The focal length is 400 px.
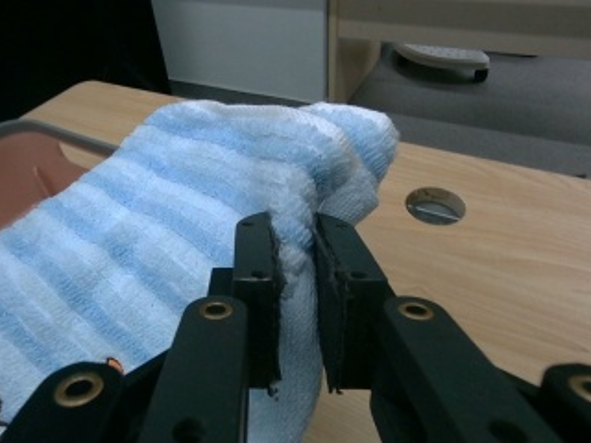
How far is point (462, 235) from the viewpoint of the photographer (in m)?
0.337

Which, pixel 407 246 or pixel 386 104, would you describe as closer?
pixel 407 246

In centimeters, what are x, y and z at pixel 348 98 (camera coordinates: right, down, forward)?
(20.7, -49.4, 164.1)

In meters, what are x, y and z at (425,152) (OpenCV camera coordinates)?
(0.130, -0.070, 0.421)

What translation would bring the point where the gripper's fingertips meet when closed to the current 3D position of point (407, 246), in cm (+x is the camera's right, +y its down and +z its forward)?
(9.0, 1.4, 21.8)

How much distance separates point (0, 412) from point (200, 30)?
5.286 feet

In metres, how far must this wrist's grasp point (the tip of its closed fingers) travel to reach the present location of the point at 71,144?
0.286

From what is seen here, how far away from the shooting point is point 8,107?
134.1 centimetres

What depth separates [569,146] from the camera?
4.543ft

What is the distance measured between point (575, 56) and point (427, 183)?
1.059 metres

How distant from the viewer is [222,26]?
4.711 feet

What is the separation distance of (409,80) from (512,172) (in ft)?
4.925

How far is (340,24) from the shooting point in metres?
1.319

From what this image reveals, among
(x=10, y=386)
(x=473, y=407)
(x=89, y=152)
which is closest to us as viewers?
(x=473, y=407)

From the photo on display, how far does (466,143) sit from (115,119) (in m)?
1.232

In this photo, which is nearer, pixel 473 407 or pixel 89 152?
pixel 473 407

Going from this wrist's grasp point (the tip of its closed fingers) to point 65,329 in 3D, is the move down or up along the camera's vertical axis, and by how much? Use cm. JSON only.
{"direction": "down", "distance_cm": 1.9}

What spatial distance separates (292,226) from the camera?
0.097 meters

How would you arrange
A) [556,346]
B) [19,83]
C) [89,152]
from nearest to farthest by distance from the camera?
[556,346]
[89,152]
[19,83]

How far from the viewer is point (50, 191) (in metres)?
0.377

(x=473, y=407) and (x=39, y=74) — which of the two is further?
(x=39, y=74)

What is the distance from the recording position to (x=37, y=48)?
1.365m

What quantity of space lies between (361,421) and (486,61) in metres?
1.747

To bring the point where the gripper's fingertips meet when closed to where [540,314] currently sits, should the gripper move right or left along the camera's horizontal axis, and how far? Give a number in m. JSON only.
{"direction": "right", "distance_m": 0.165}

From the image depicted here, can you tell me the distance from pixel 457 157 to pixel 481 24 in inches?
38.90

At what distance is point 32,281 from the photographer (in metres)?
0.096

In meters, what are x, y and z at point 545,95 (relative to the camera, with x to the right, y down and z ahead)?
(0.943, -0.481, 1.614)
